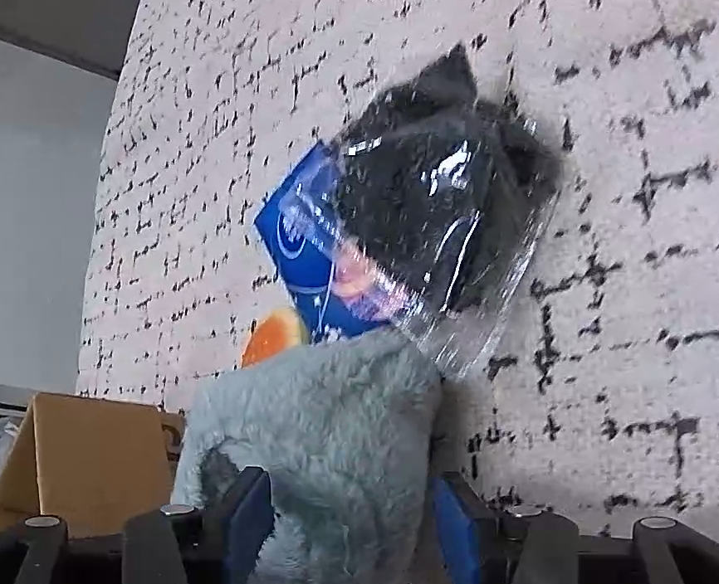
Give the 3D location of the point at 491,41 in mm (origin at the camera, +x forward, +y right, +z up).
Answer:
(213, 49, 93)

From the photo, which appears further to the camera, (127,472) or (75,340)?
(75,340)

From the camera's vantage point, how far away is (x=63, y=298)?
4.555ft

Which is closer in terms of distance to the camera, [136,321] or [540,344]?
[540,344]

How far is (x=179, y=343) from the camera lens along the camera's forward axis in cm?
37.2

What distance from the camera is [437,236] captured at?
0.568ft

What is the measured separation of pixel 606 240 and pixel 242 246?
0.689ft

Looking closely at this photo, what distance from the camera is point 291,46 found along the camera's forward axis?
0.329 metres

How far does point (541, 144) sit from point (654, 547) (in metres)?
0.126

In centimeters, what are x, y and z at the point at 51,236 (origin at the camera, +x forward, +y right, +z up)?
(139.7, -75.7, 14.8)

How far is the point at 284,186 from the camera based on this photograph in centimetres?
22.8

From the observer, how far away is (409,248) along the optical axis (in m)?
0.180

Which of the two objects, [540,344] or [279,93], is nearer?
[540,344]

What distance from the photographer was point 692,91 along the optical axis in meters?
0.149

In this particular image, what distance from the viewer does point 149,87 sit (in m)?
0.512

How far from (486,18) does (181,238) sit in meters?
0.259

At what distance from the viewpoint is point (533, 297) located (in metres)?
0.181

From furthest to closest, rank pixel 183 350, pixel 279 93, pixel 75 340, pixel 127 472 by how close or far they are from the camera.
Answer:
pixel 75 340 > pixel 183 350 > pixel 279 93 > pixel 127 472

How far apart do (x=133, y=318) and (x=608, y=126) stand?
36.8 cm

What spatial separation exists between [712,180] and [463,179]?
69 mm

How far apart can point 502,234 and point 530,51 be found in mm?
70

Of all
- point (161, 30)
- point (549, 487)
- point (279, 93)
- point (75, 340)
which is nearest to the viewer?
point (549, 487)

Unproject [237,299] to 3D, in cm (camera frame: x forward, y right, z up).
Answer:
(32.8, -6.5, -0.4)
